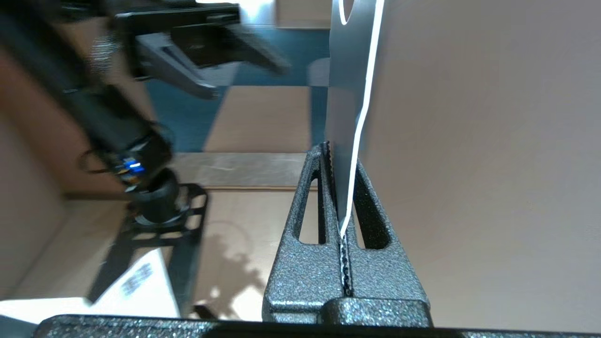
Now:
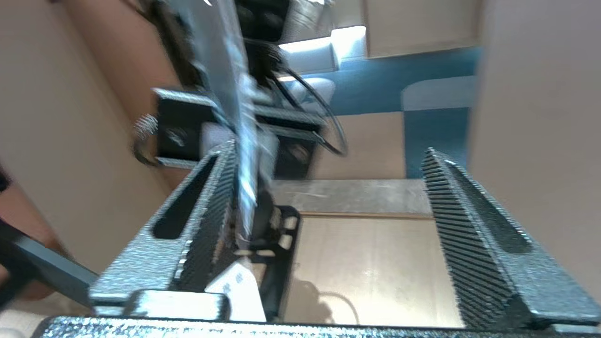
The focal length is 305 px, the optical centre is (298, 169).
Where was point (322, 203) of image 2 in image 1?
[229, 176]
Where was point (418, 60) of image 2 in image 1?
[324, 36]
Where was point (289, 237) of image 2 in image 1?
[198, 216]
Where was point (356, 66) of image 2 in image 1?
[264, 34]
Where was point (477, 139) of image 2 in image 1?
[375, 120]
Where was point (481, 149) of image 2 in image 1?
[378, 130]
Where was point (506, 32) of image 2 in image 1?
[404, 25]
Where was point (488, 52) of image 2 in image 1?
[388, 42]
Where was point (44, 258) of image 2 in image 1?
out of view
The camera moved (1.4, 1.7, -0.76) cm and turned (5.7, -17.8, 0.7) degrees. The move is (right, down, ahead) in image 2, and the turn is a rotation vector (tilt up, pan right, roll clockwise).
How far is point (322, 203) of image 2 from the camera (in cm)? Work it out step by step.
Same point in image 1: (229, 176)
Lens distortion: small
Without the rotation = (229, 176) rotated by (-5.7, 17.8, -0.7) degrees = (325, 207)
Disparity in y = 207 - 203 = 4 px, too small to triangulate
Depth by eye ≈ 142.7 cm
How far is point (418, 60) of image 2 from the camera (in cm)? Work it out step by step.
Same point in image 1: (324, 36)
Lens distortion: small
Without the rotation = (324, 36) rotated by (-5.7, 17.8, -0.7) degrees = (421, 61)
Disparity in x = 421 - 418 = 3 px, too small to triangulate
Depth by eye ≈ 249.2 cm
